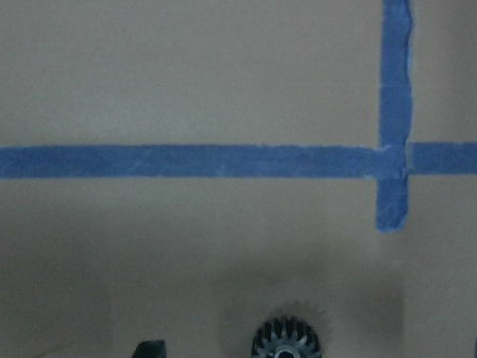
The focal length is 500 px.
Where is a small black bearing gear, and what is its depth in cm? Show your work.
Pixel: (286, 350)
Edges: (251, 356), (321, 356)
Size in the image = 321 − 251 = 70 px
True size ≈ 2.2 cm
Depth = focal length × true size ÷ size in the image = 500 × 2.2 ÷ 70 = 15.7 cm
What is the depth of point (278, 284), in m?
0.159
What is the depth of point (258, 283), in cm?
15.9
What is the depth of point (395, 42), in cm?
14.8
